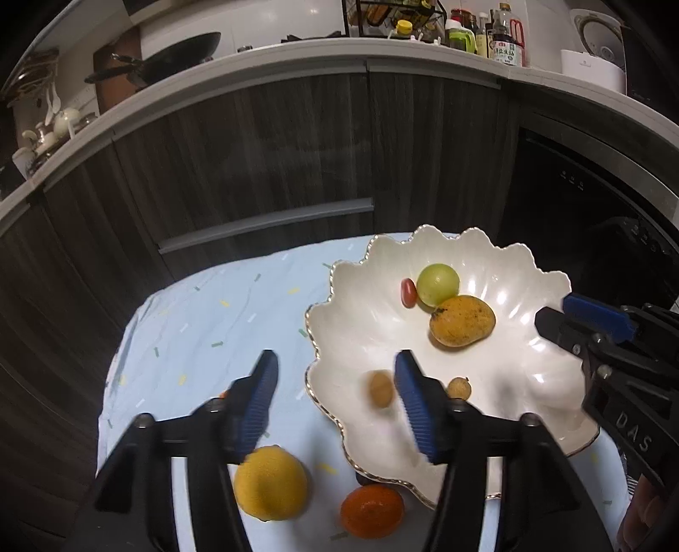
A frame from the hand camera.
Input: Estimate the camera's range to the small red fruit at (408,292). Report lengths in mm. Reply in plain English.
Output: The depth of the small red fruit at (408,292) is 281 mm.
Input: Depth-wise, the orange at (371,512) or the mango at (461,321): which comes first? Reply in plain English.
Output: Between the orange at (371,512) and the mango at (461,321), the lens is nearest to the orange.
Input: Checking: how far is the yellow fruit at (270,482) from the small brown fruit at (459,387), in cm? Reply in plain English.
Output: Straight-line distance, the yellow fruit at (270,482) to the small brown fruit at (459,387): 16.4 cm.
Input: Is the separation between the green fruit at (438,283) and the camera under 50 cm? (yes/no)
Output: yes
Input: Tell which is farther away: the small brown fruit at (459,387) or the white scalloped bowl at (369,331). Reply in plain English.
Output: Of the pair the small brown fruit at (459,387) and the white scalloped bowl at (369,331), the one farther out is the white scalloped bowl.
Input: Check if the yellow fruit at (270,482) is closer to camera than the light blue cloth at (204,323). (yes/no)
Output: yes
